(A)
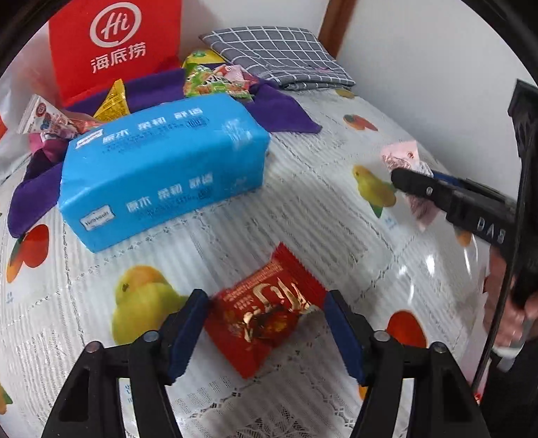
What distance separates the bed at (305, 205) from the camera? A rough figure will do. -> ~186 mm
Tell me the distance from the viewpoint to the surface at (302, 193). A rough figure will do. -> ~194 mm
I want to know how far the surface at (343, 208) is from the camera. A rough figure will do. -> ~192 mm
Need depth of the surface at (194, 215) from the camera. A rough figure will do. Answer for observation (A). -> ~159 mm
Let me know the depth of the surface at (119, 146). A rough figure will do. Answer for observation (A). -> ~111 mm
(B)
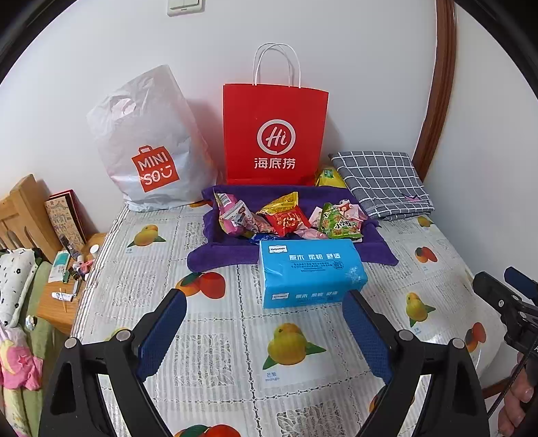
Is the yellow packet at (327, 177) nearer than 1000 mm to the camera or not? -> Yes
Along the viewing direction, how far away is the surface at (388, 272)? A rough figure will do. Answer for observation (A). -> ~157 mm
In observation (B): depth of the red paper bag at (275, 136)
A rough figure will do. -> ~437 mm
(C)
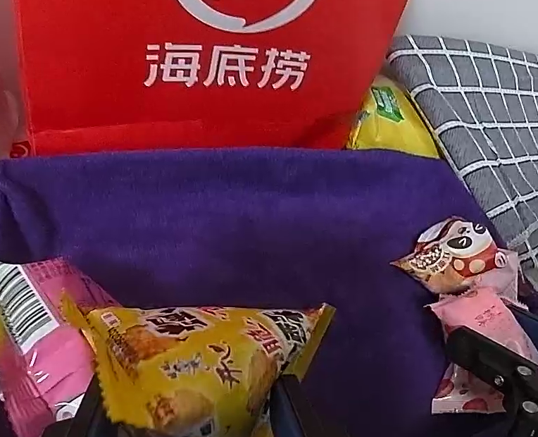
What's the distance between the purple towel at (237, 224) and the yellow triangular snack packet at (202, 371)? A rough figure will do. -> ~172 mm
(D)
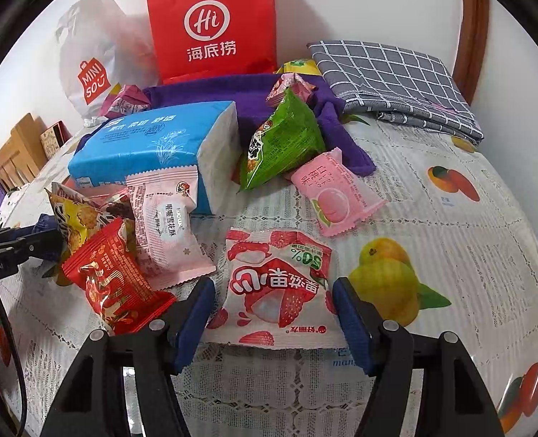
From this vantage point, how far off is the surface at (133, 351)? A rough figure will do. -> ~53 mm
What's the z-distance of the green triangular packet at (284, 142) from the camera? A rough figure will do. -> ~156 mm
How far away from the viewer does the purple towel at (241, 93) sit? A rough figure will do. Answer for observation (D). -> ~335 mm
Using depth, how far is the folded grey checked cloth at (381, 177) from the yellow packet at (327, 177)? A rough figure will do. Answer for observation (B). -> ~186 mm
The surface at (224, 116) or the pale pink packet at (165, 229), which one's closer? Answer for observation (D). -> The pale pink packet at (165, 229)
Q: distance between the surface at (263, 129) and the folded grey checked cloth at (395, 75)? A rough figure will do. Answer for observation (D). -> ~356 mm
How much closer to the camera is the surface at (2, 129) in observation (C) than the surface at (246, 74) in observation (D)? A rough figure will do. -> 96 mm
